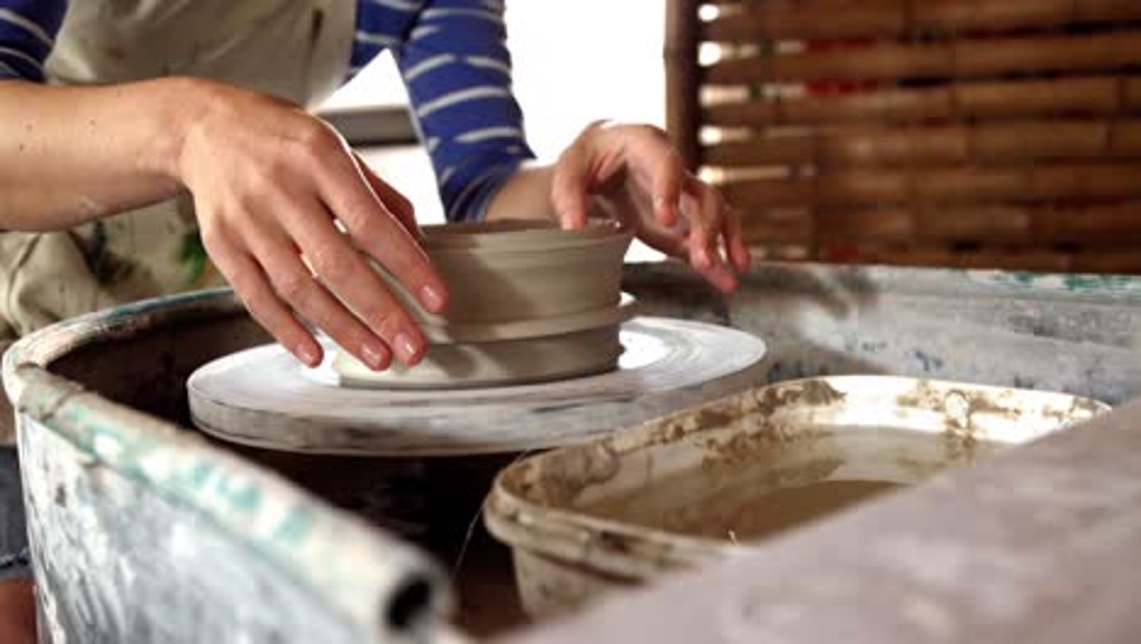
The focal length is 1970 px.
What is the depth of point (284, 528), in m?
0.65
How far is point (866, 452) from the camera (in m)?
0.92
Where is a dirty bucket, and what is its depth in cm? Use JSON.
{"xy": [744, 474], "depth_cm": 90.0}
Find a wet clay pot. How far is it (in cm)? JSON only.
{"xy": [515, 306], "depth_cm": 104.6}
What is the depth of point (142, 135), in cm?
99.9
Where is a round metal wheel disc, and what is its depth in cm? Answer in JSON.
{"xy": [471, 415], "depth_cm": 95.5}
